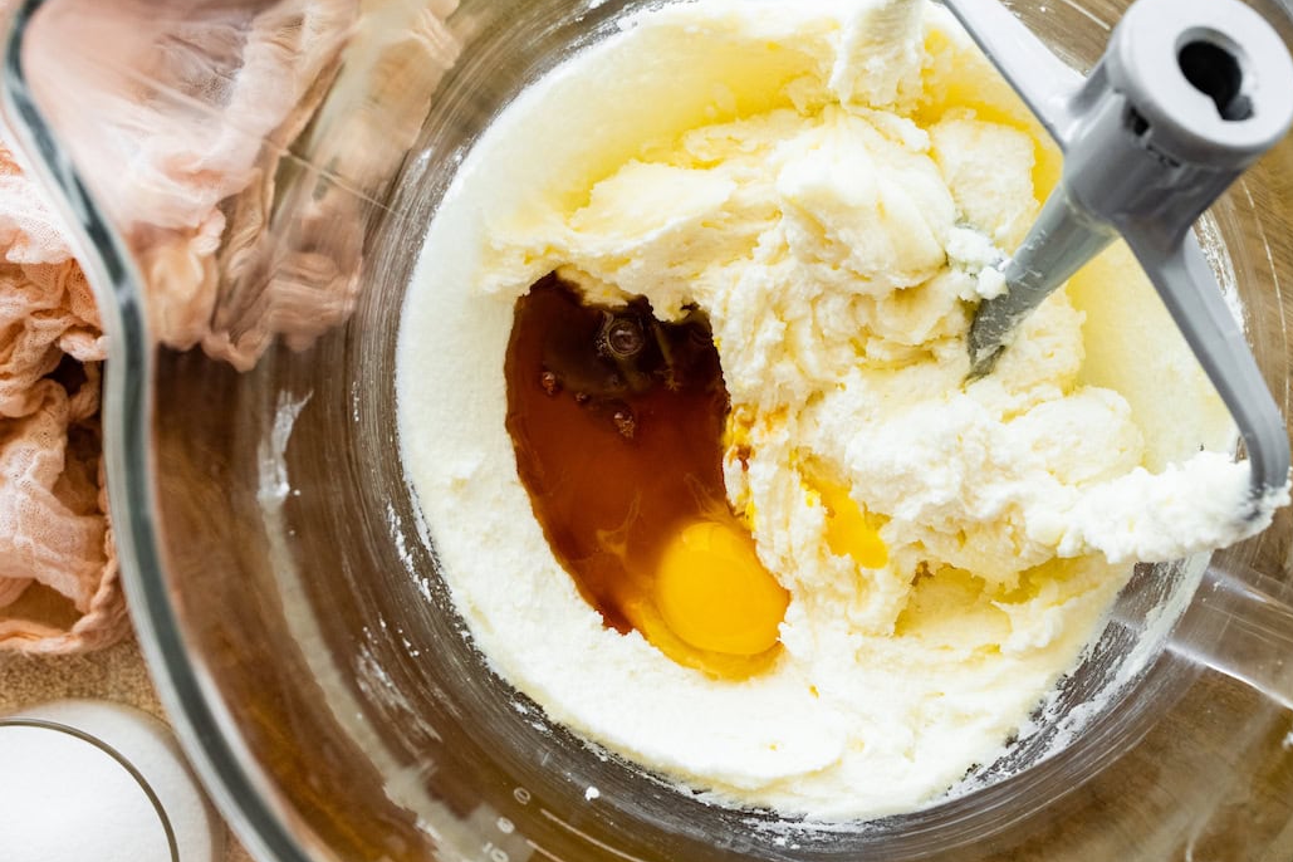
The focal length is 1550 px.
Q1. Could you estimate how far the mixer paddle seen at [1139, 165] is from the camera?
(A) 471mm (B) 288mm
A1. B

Q2. Find which of the egg yolk seen at [718, 591] and the spot at pixel [170, 204] lies farther from the camera.
(A) the spot at pixel [170, 204] (B) the egg yolk seen at [718, 591]
A2. B

Q3. I'm trying to tell which is farther from the camera, the spot at pixel [268, 161] or the spot at pixel [1, 179].
(A) the spot at pixel [268, 161] (B) the spot at pixel [1, 179]
A3. B

Q4. Could you estimate how far the spot at pixel [387, 687] is from the camera?
(A) 398mm (B) 854mm
A4. A

